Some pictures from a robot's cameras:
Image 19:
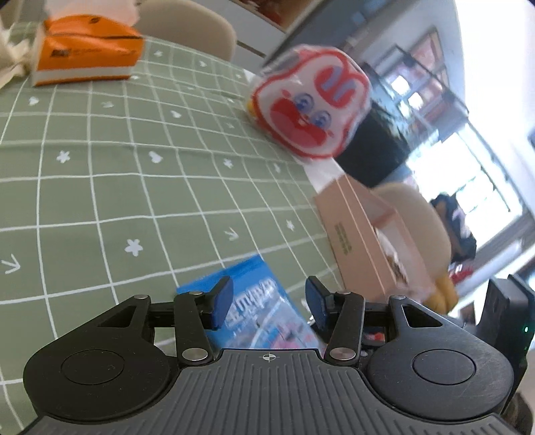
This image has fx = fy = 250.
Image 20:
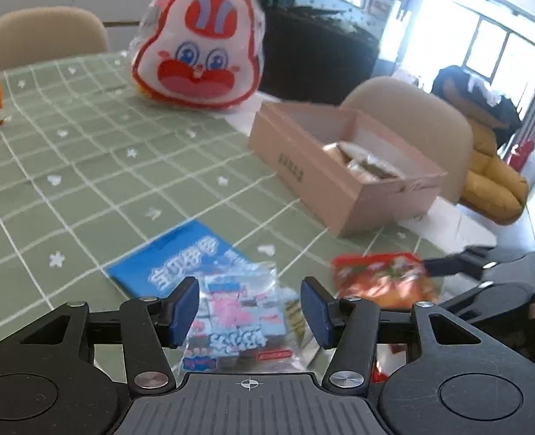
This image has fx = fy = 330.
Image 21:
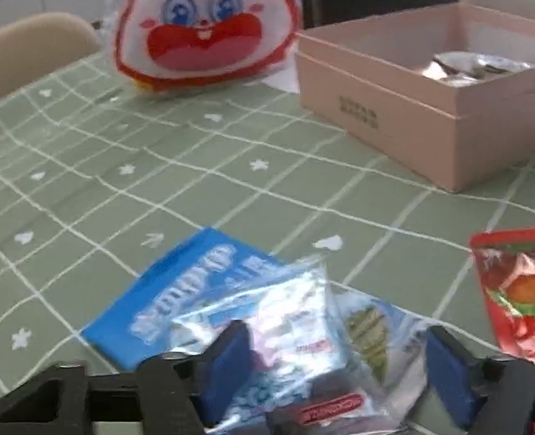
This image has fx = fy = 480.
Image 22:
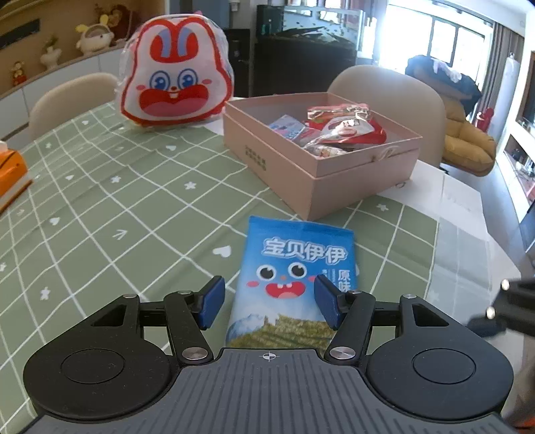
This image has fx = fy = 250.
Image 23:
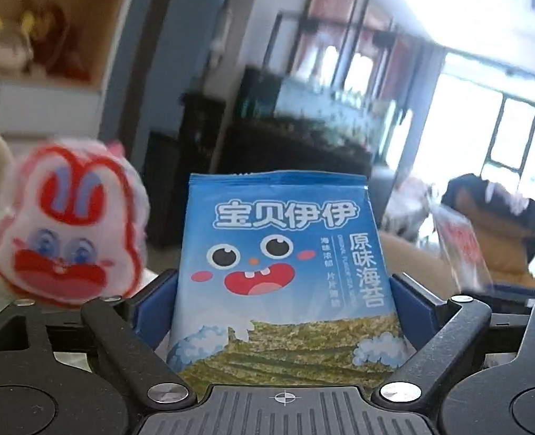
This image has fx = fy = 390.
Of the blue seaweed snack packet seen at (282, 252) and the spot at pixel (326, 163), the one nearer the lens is the blue seaweed snack packet seen at (282, 252).
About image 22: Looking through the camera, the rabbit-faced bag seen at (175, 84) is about 35.6 centimetres away.
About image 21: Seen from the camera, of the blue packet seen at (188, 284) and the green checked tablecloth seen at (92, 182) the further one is the green checked tablecloth.
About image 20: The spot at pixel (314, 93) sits 214.6 centimetres from the camera.
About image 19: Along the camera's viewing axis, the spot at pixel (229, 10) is 88.6 centimetres out.
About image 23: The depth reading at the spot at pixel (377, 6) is 336.0 centimetres.
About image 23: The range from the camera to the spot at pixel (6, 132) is 112.0 centimetres.
